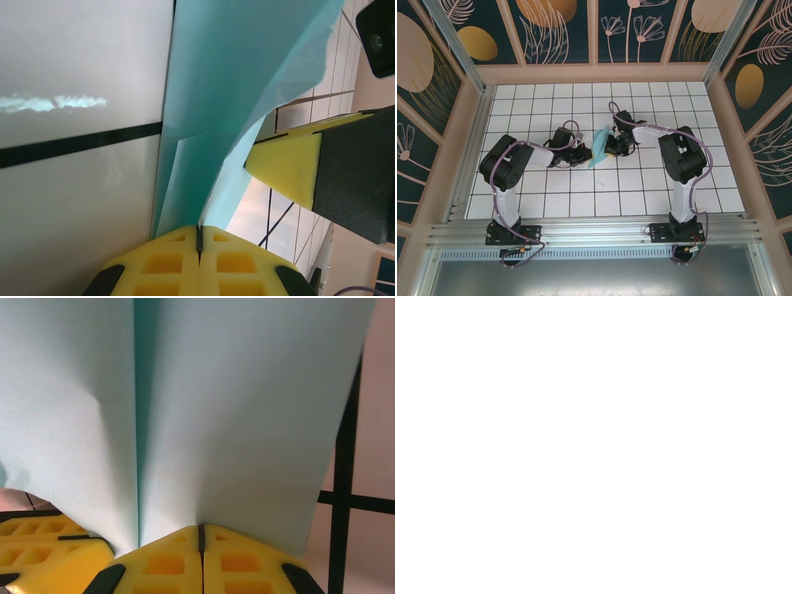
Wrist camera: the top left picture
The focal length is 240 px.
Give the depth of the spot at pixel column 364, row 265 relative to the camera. approx. 63.2cm
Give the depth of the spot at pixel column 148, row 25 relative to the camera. approx. 7.0cm
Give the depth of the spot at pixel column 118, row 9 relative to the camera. approx. 6.2cm
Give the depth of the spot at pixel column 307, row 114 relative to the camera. approx. 23.5cm
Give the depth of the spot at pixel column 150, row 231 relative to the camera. approx. 8.4cm
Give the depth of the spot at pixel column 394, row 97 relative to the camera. approx. 52.6cm
